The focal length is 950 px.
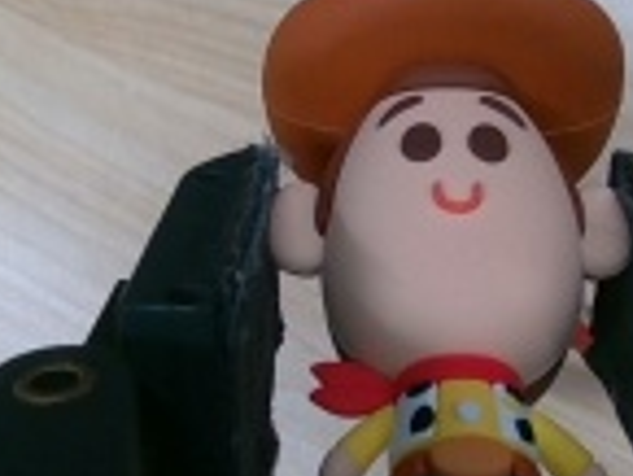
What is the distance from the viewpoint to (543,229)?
87 mm

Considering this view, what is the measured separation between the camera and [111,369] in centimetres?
7.5

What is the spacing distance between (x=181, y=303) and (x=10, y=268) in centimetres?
17.0

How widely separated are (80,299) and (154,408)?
0.523 ft

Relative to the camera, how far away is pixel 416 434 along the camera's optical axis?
8.1 cm

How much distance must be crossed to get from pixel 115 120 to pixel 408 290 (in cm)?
15.9

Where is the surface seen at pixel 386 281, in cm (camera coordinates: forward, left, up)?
(8.7, -0.6, -0.4)

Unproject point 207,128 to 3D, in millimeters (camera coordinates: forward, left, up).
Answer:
(228, 26, 26)

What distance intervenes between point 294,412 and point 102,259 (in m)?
0.06

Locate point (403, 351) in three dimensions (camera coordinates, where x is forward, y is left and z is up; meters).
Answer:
(0.086, -0.008, -0.010)

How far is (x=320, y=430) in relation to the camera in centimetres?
22.3

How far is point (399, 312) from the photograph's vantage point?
0.282 ft

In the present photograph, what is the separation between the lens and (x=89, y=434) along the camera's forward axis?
0.220 ft

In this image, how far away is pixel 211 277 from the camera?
0.261 feet

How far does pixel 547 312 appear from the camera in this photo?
0.09 meters

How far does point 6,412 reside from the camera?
2.73 inches

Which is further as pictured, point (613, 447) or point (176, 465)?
point (613, 447)
